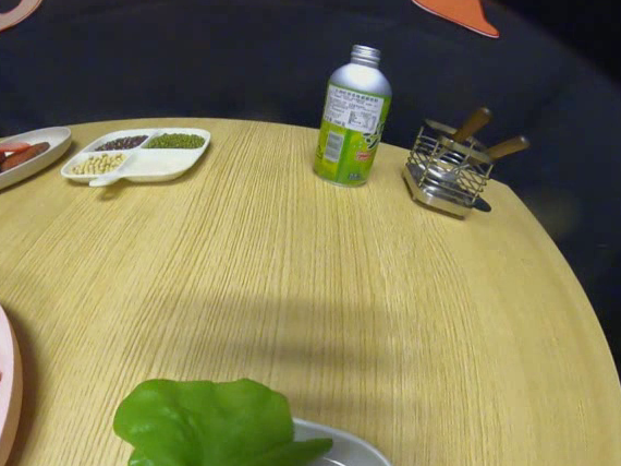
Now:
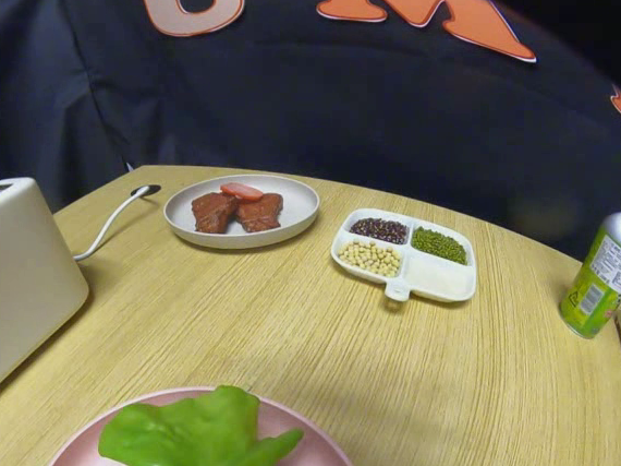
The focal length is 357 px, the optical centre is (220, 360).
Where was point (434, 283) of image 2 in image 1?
[153, 168]
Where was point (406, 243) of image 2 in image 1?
[138, 147]
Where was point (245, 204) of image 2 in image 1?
[11, 157]
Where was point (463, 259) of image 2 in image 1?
[197, 145]
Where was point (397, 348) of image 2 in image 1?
[99, 225]
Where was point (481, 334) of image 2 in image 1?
[197, 197]
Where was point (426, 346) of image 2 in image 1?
[130, 216]
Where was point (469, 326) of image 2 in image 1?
[185, 194]
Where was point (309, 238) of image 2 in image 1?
[58, 167]
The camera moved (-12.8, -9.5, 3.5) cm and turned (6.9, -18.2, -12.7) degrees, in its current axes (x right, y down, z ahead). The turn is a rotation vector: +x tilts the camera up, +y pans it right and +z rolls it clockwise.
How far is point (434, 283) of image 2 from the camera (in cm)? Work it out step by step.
Match in image 1: (153, 168)
Lens distortion: too large to triangulate
Estimated depth ≈ 29.3 cm
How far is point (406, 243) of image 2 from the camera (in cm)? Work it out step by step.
Match in image 1: (138, 147)
Lens distortion: too large to triangulate
Estimated depth ≈ 33.7 cm
